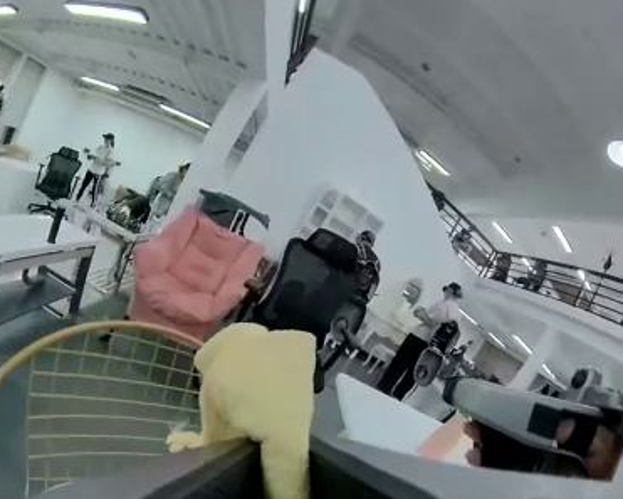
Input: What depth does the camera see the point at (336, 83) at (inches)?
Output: 144.0 inches
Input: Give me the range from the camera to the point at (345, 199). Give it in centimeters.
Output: 358.8 centimeters
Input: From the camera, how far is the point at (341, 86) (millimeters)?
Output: 3672 millimeters
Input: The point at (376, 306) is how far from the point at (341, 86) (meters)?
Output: 3.388 meters
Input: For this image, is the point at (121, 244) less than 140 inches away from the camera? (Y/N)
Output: Y
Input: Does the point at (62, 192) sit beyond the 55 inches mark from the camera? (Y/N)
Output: Y
